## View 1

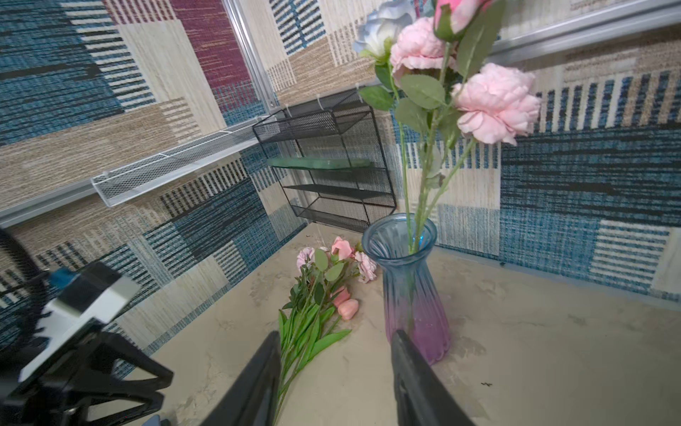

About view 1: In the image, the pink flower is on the right.
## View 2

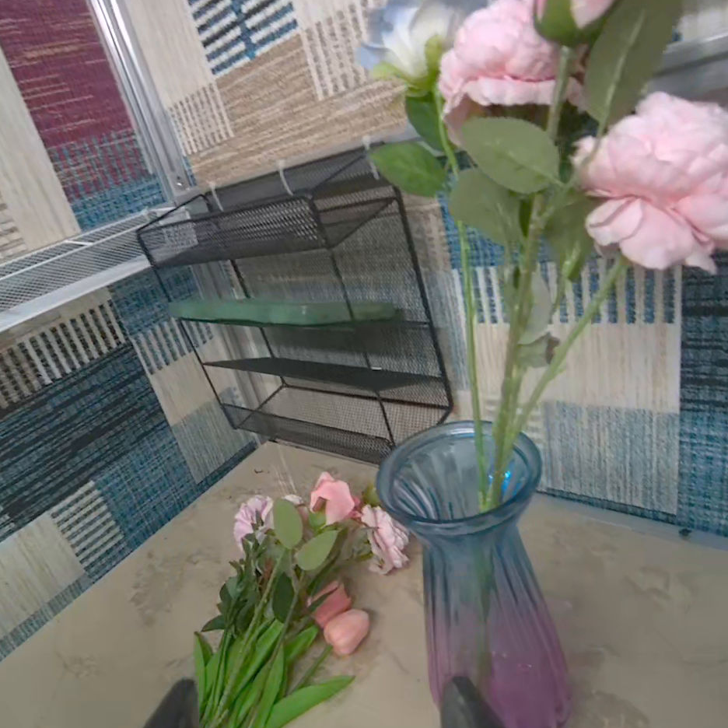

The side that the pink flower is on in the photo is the right.
